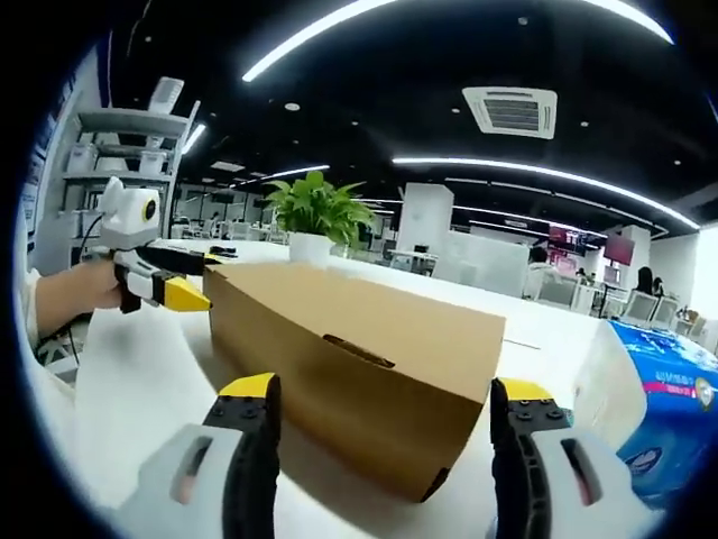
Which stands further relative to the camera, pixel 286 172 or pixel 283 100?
pixel 286 172

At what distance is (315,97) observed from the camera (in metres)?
2.347

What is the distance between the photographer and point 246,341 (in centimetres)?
17.5

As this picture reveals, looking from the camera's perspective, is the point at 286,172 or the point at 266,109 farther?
the point at 286,172

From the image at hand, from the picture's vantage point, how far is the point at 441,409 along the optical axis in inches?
3.15

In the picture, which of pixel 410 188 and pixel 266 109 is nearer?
pixel 266 109

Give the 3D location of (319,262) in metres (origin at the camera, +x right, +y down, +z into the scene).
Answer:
(-0.198, -0.037, 0.778)

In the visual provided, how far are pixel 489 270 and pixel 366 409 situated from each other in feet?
3.526

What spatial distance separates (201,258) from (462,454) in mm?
334

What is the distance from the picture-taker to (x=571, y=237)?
8.091ft

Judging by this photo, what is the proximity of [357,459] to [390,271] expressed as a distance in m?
1.028

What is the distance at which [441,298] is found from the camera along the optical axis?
68.9cm

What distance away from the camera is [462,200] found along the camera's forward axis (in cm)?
525.3

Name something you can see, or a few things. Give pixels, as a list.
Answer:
- blue printed package (662, 393)

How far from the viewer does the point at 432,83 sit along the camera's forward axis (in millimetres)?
1832

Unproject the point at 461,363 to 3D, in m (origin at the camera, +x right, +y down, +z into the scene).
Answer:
(0.038, 0.041, 0.098)

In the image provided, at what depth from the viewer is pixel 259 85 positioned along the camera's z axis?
1985mm

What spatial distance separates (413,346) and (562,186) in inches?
206.36
